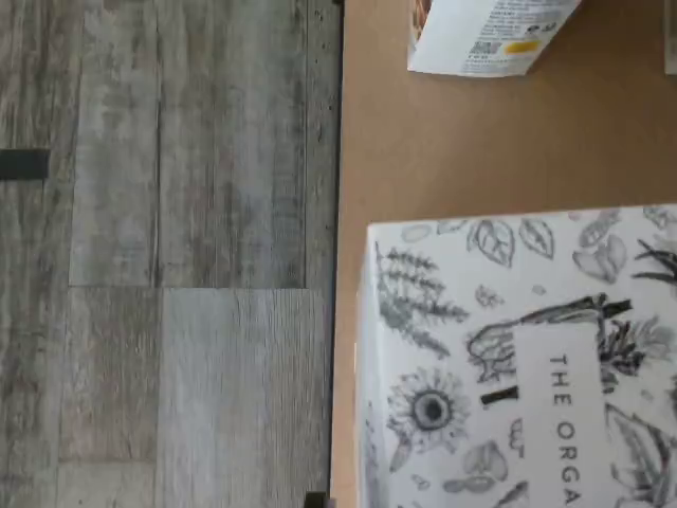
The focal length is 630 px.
checking depth order, the surface at <372, 52> or the surface at <286, 338> nearer the camera?
The surface at <372, 52>
distance from camera to the surface at <312, 174> in cm? Round it.
About 38 centimetres
Which object has the greater depth, the surface at <654, 60> or the surface at <48, 349>?
The surface at <48, 349>
What's the distance from my viewpoint to the surface at <166, 71> in cm? Round it.
About 39 centimetres
What's the z-distance of the surface at <92, 135> from the camera in cm? Round it.
About 38 centimetres
